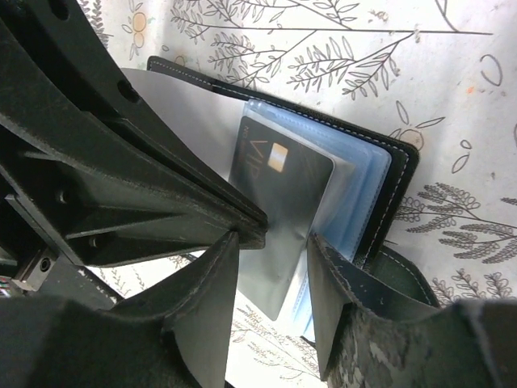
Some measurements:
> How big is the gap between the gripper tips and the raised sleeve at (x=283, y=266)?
Approximately 0.7 in
